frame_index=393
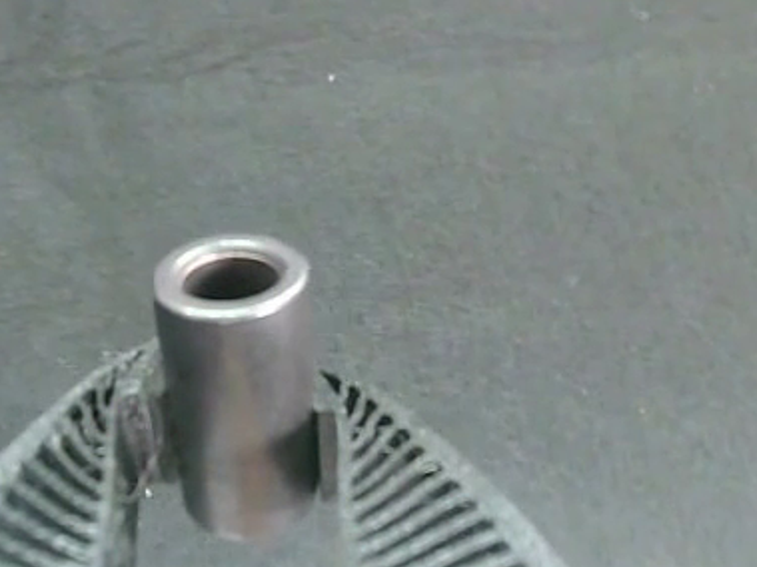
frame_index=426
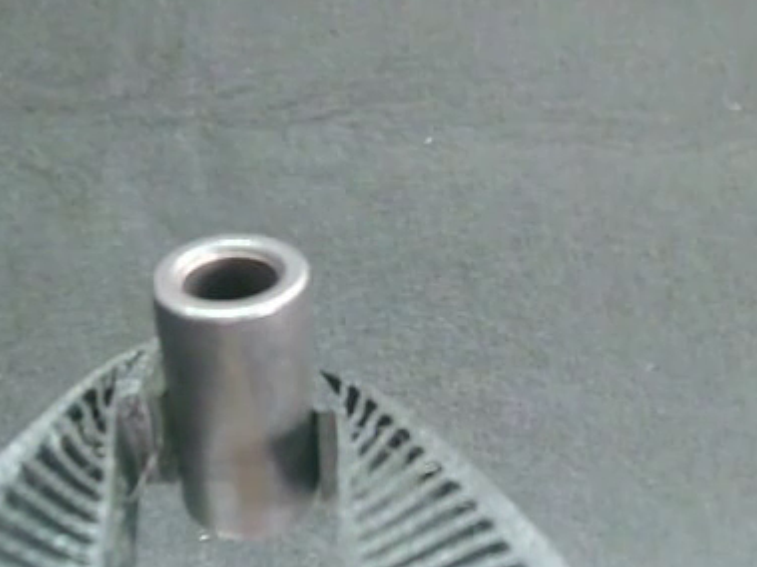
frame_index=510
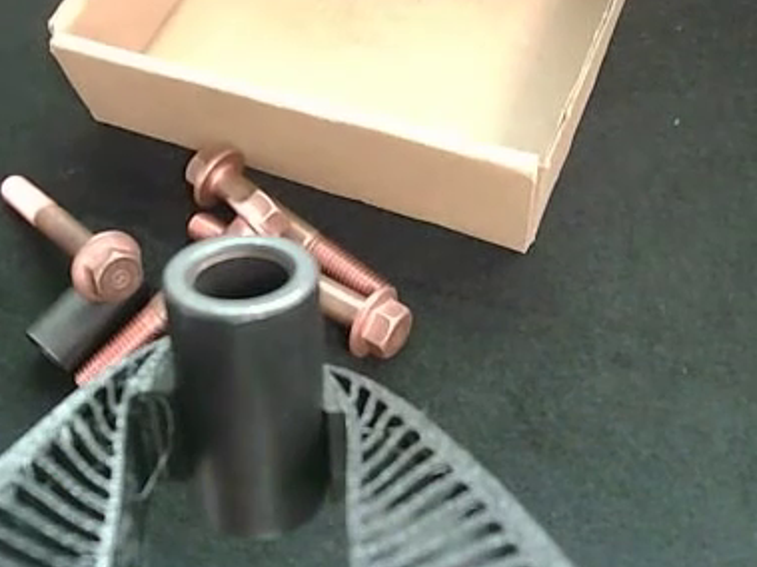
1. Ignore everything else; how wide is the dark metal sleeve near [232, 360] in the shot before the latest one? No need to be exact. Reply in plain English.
2cm wide.
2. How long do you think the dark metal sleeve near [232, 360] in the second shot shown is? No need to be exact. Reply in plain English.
It's about 4cm long.
